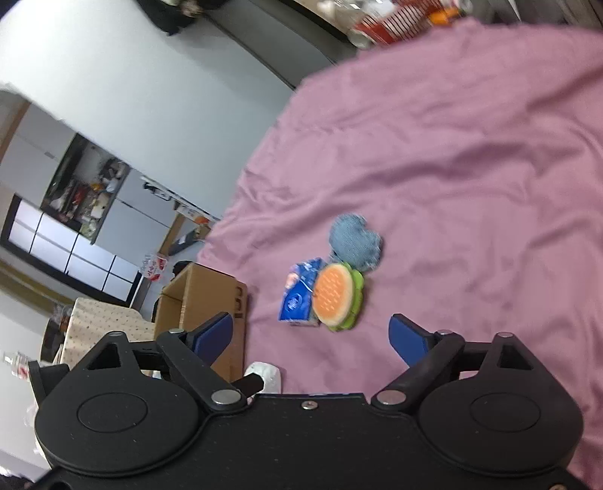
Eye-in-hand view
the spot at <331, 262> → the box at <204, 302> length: 174 mm
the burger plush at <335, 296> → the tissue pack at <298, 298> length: 56 mm
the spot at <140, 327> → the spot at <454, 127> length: 975 mm
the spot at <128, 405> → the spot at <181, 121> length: 1522 mm
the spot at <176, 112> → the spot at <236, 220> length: 1083 mm
